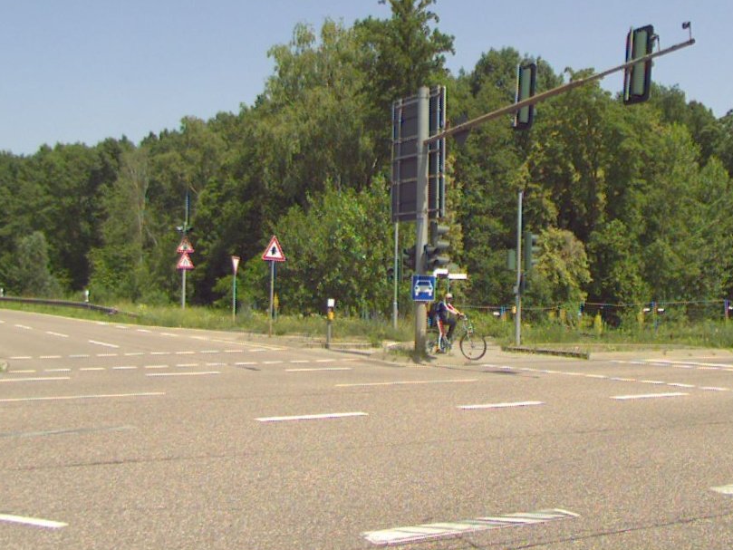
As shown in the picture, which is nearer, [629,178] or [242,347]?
[242,347]

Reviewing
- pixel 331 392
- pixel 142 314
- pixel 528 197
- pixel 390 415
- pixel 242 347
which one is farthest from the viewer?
pixel 528 197

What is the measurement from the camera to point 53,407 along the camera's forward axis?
36.2 ft

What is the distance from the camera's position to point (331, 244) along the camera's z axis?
1776 inches

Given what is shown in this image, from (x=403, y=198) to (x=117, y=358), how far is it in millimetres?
8215

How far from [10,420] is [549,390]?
7.79 metres

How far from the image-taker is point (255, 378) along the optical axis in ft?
49.4

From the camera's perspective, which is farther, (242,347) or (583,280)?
(583,280)

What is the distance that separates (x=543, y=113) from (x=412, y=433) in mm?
61180

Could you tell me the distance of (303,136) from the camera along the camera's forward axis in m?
63.8

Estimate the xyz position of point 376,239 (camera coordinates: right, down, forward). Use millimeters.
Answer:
(475, -1653, 43192)

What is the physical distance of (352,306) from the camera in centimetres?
4297

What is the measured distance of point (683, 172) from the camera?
6644 cm

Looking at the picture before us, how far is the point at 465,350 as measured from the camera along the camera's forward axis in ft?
75.8

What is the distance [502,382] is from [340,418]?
5.36 m

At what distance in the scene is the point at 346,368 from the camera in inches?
697

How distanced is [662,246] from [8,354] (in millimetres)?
54358

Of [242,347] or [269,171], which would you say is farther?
[269,171]

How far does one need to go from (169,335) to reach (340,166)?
126ft

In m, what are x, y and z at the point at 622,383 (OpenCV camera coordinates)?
(4.29, 1.76, 14.99)

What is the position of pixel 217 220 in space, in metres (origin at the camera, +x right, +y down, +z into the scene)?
(-12.42, -4.32, 73.97)

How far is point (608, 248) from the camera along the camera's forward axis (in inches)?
2573

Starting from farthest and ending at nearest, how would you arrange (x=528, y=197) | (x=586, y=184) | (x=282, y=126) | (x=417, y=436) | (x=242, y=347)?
(x=528, y=197)
(x=586, y=184)
(x=282, y=126)
(x=242, y=347)
(x=417, y=436)
